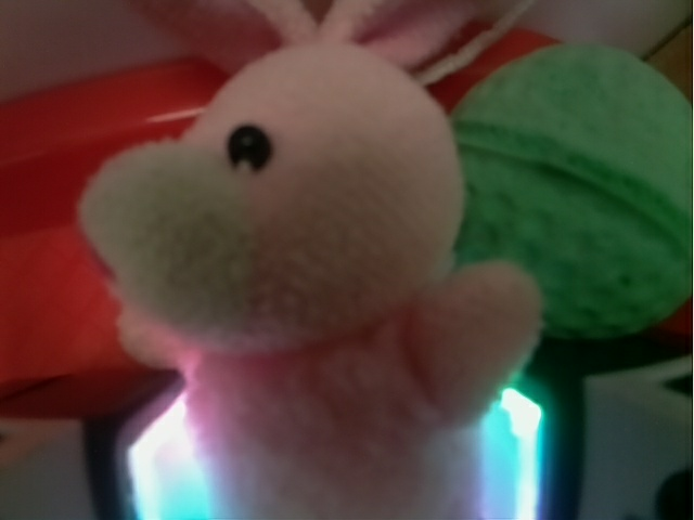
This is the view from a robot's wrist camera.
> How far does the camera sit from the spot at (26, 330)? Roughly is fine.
~0.07 m
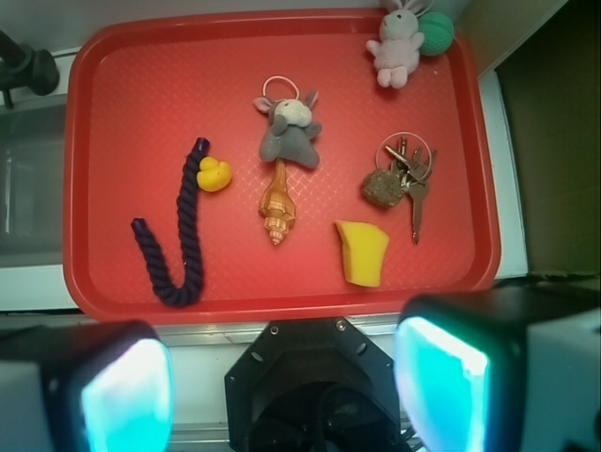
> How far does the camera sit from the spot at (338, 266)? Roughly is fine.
~0.29 m
